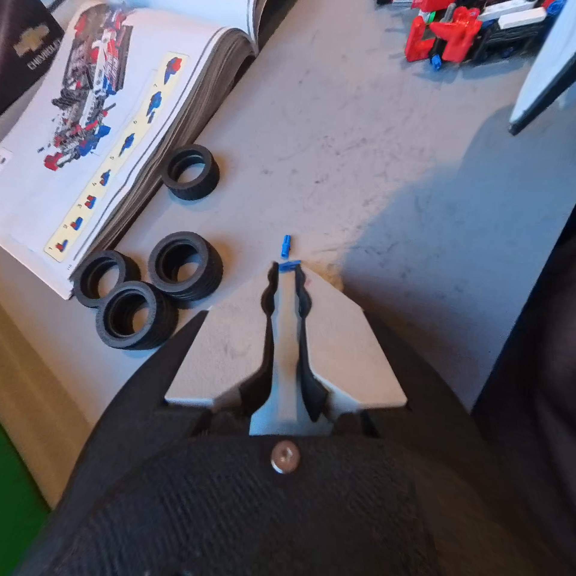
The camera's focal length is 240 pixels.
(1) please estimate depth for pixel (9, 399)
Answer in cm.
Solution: 16.9 centimeters
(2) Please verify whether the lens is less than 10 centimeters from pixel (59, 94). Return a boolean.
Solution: False
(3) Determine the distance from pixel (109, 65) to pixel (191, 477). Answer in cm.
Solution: 32.5 centimeters
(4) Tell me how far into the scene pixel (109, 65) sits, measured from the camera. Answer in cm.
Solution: 21.8 centimeters
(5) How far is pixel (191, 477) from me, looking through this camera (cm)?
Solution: 4.7 centimeters
